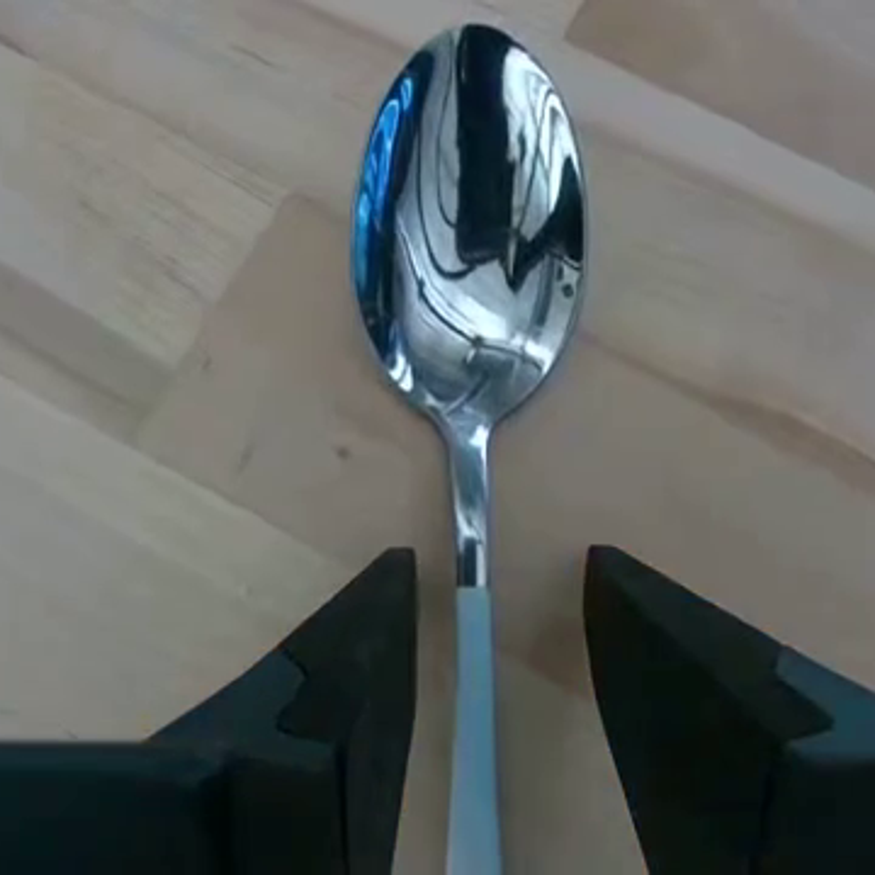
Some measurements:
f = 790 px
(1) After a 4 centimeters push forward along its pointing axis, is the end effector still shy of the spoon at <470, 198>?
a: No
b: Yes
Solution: a: No
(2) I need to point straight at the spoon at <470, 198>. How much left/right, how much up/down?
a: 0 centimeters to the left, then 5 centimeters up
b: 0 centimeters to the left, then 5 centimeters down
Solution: a: 0 centimeters to the left, then 5 centimeters up
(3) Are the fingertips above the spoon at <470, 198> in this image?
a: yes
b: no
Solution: b: no
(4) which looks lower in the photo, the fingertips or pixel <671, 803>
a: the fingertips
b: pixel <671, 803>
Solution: b: pixel <671, 803>
